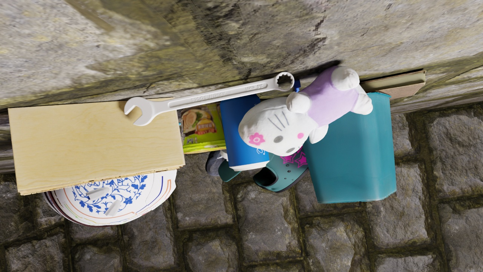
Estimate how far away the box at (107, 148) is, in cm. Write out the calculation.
Endpoints: (13, 152), (179, 128)
Real span ≈ 28.1 cm
Span in pixels = sqrt((179 - 13)^2 + (152 - 128)^2) = 168 px
Focal length ≈ 350 px
Depth = focal length * real span / span in pixels = 350 * 28.1 / 168 = 58.5 cm
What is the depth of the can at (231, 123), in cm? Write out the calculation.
Endpoints: (238, 97), (249, 169)
Real span ≈ 14.1 cm
Span in pixels = sqrt((249 - 238)^2 + (169 - 97)^2) = 73 px
Depth = focal length * real span / span in pixels = 350 * 14.1 / 73 = 67.6 cm
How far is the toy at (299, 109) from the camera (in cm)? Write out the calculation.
Endpoints: (246, 143), (361, 86)
Real span ≈ 21.5 cm
Span in pixels = sqrt((361 - 246)^2 + (143 - 86)^2) = 128 px
Depth = focal length * real span / span in pixels = 350 * 21.5 / 128 = 58.8 cm
